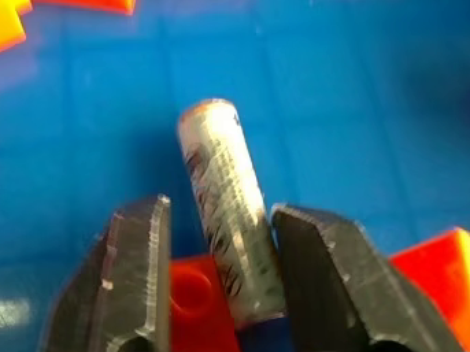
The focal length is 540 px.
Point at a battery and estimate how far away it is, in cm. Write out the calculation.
Location: (215, 154)
Edge pixels: (202, 103), (262, 319)
Apparent span = sqrt((262 - 202)^2 + (319 - 103)^2) = 224 px
Real span ≈ 4.6 cm
Distance from the camera = focal length * real span / apparent span = 540 * 4.6 / 224 = 11.1 cm
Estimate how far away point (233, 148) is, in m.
0.11
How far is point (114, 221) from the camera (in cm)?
9.1
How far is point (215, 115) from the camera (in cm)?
11.3
